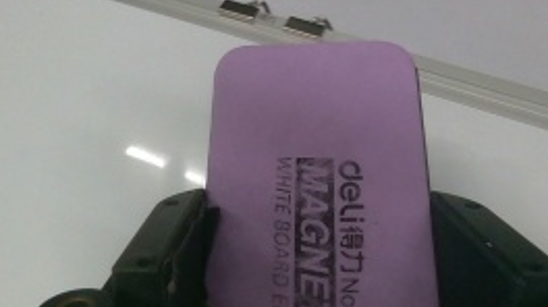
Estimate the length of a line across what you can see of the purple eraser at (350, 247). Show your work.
Real size ≈ 4.1 cm
Opposite edges: (214, 247), (430, 247)
Apparent size = 430 - 214 = 216 px
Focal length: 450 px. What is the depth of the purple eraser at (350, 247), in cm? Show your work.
Distance = focal length × real size / apparent size = 450 × 4.1 / 216 = 8.5 cm
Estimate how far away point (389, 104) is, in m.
0.094
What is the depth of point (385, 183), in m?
0.089
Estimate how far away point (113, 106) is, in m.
0.197
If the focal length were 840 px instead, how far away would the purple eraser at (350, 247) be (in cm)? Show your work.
Distance = focal length × real size / apparent size = 840 × 4.1 / 216 = 15.9 cm
